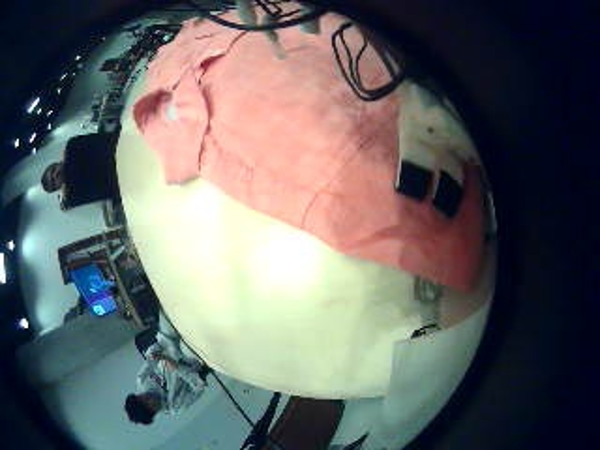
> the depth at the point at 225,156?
approx. 93 mm
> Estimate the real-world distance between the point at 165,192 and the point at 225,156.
approx. 112 mm
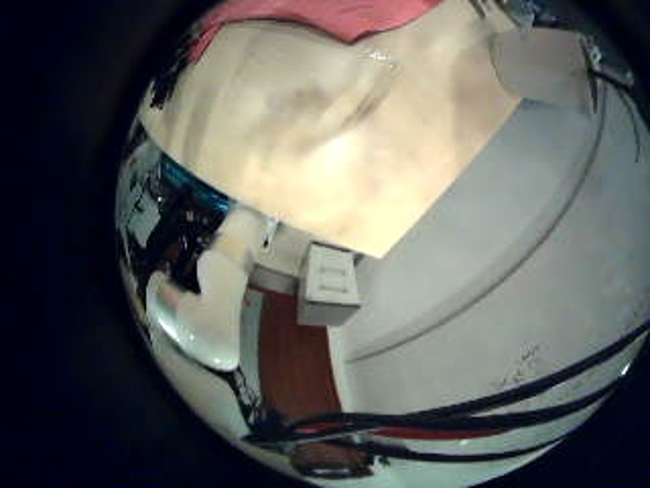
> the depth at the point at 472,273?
approx. 630 mm
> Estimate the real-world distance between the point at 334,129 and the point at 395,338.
approx. 1056 mm
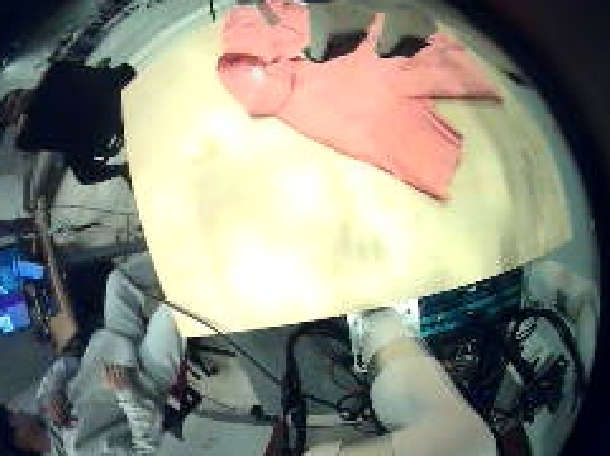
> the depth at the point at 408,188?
approx. 289 mm
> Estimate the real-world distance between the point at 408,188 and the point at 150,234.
approx. 496 mm
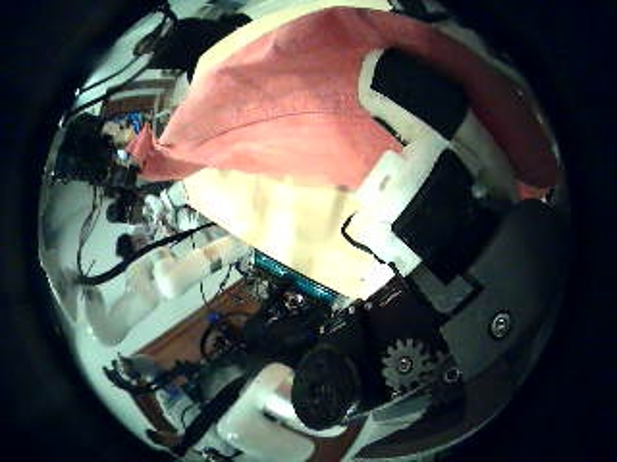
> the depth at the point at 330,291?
approx. 394 mm
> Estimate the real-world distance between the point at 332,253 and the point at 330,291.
approx. 165 mm
